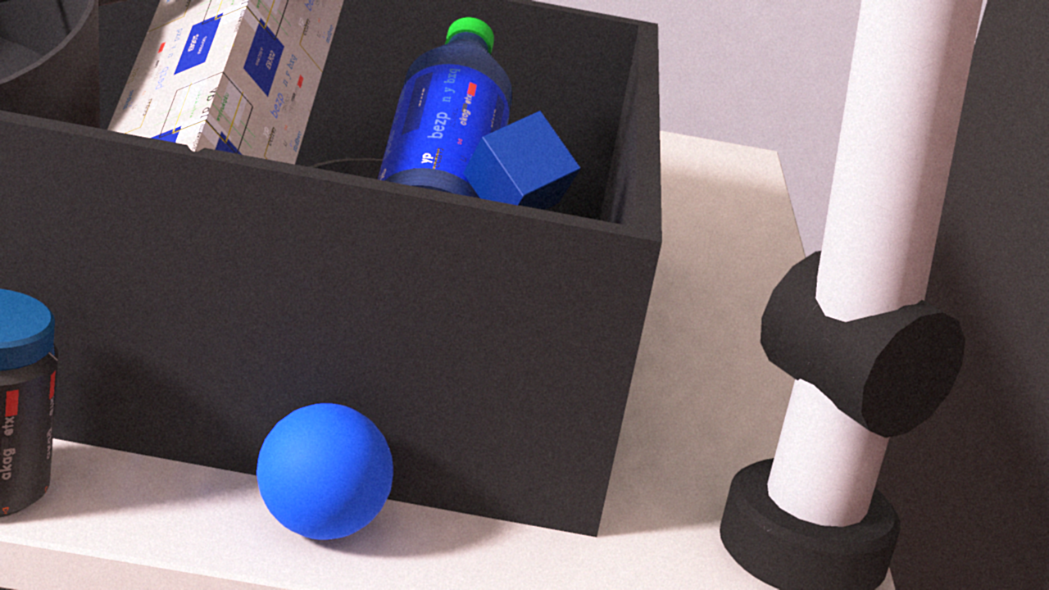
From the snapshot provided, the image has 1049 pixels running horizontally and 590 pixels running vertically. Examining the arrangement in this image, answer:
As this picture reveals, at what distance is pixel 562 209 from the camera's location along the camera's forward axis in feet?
4.101

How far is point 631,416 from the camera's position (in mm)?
1038

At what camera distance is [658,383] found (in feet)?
3.555

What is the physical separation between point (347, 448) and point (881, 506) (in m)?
0.289

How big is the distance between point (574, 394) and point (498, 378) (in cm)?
3.9

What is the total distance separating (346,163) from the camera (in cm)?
114.5

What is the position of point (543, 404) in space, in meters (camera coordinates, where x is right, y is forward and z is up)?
(0.010, 0.879, -0.055)

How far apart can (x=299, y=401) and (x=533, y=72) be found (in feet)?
1.322

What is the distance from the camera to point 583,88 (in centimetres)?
121.3

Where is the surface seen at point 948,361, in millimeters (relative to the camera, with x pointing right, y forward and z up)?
(210, 861, -33)

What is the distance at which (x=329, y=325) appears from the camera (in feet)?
2.851

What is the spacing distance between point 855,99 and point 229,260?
1.025ft

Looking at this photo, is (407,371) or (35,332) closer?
(35,332)

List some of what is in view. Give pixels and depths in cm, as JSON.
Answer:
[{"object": "cube", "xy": [522, 165], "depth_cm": 94.1}]

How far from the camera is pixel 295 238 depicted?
2.792 feet

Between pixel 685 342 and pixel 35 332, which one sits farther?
pixel 685 342

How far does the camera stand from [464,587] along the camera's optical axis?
2.779 ft
